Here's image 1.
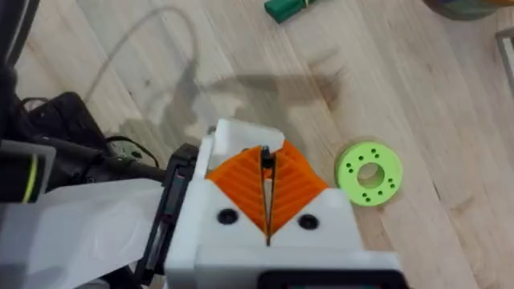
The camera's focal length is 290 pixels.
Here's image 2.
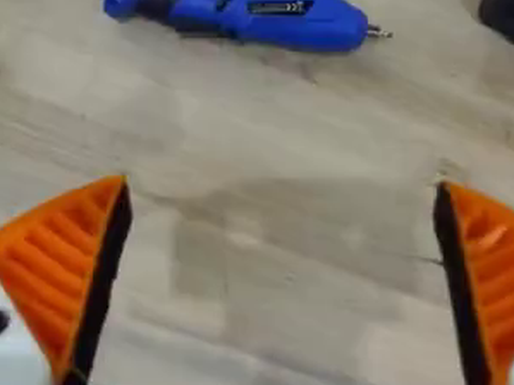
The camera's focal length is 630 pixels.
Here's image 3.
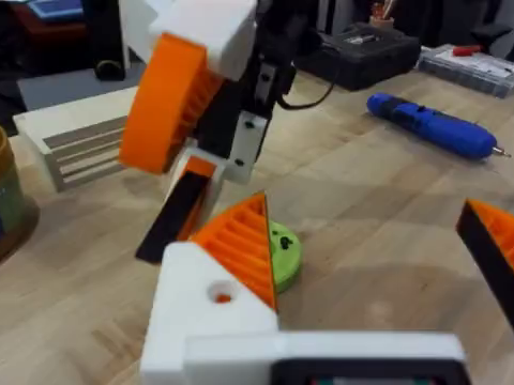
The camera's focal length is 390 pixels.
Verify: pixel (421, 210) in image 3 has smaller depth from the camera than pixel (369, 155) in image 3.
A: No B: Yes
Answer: B
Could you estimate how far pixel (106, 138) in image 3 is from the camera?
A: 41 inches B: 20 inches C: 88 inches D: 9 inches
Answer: B
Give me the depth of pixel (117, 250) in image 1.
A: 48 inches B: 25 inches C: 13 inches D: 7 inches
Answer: D
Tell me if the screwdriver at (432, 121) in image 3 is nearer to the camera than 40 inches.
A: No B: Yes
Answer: B
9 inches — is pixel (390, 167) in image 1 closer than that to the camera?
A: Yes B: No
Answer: B
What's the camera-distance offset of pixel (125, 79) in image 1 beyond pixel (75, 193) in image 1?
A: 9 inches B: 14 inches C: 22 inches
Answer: A
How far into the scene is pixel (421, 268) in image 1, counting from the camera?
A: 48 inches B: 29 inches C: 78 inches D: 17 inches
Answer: D
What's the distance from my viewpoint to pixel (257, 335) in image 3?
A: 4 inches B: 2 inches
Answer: A
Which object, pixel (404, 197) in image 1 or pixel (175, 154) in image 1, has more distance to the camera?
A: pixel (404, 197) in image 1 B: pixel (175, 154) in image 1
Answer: A
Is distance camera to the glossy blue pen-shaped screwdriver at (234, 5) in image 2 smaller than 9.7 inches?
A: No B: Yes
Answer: A
